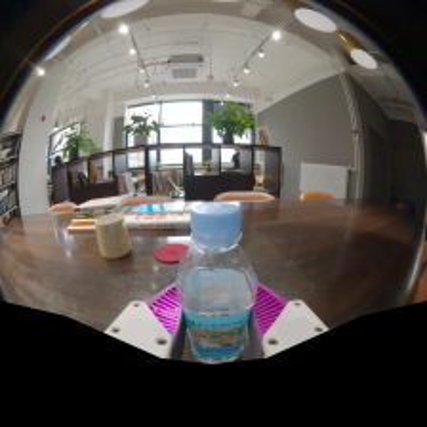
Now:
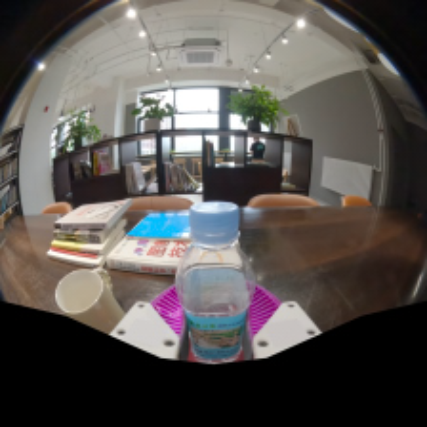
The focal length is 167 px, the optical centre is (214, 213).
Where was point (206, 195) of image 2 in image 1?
[187, 199]
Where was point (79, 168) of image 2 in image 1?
[76, 177]
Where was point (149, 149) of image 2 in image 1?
[137, 162]
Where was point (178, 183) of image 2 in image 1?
[163, 191]
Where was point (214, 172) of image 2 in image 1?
[193, 180]
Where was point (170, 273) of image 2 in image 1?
[155, 228]
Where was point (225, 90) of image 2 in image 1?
[208, 103]
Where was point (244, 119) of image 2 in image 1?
[220, 132]
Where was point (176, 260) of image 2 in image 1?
[159, 220]
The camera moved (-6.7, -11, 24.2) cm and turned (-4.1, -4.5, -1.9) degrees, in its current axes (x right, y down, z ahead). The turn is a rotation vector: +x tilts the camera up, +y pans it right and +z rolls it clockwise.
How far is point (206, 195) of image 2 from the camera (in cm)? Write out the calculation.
In image 1: (187, 199)
Lens distortion: small
Without the rotation = (187, 199) rotated by (4.1, 4.5, 1.9) degrees = (201, 186)
Shift in y = 186 - 195 = -9 px, too small to triangulate
Depth by eye ~ 146.1 cm
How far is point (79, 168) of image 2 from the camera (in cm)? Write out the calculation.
In image 1: (76, 177)
Lens distortion: too large to triangulate
Depth by eye ~ 130.7 cm
